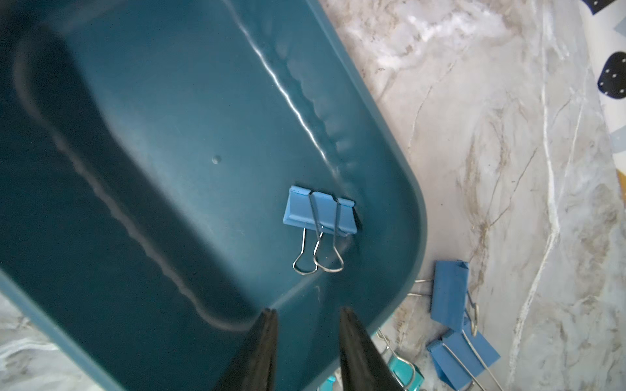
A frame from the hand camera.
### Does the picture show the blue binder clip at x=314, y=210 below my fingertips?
no

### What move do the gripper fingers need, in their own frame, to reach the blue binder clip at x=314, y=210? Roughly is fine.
right 0.00 meters, up 0.01 meters and forward 0.07 meters

